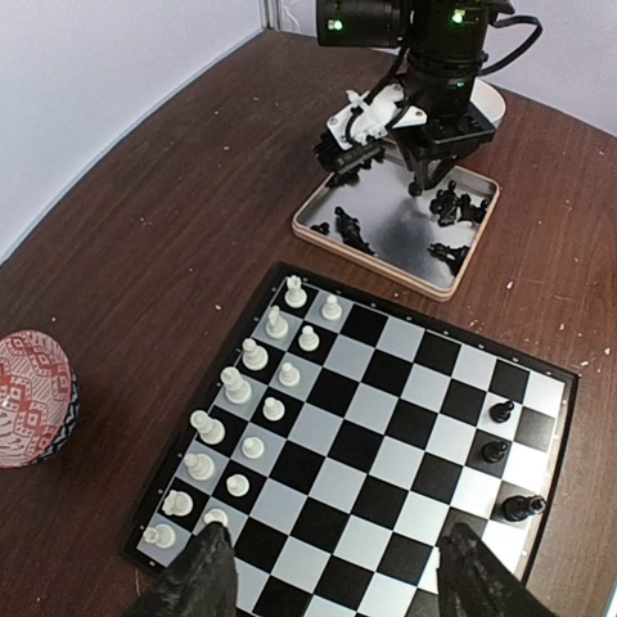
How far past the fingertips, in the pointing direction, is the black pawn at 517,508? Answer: 0.128 m
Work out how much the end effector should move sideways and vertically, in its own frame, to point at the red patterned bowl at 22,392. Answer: left 0.286 m, down 0.105 m
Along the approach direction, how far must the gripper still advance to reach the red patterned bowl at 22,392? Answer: 0.201 m
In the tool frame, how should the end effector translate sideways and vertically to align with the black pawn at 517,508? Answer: right 0.128 m, down 0.144 m
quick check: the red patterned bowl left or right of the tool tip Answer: left
